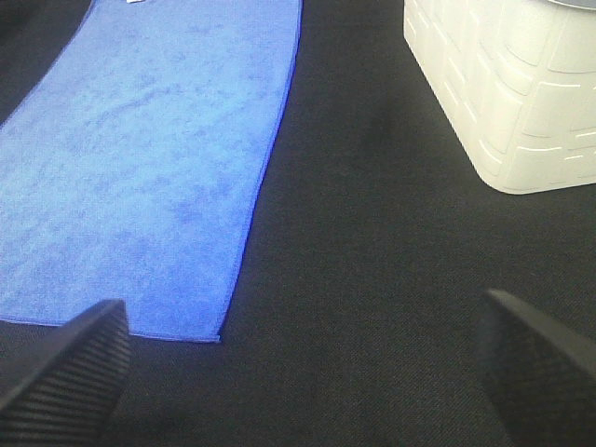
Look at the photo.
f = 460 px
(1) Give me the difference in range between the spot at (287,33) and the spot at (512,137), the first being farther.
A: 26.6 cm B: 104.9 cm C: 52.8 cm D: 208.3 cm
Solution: A
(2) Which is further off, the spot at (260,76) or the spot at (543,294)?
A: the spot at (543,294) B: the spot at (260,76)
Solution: B
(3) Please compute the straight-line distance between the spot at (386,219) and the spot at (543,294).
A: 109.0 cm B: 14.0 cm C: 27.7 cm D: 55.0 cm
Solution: B
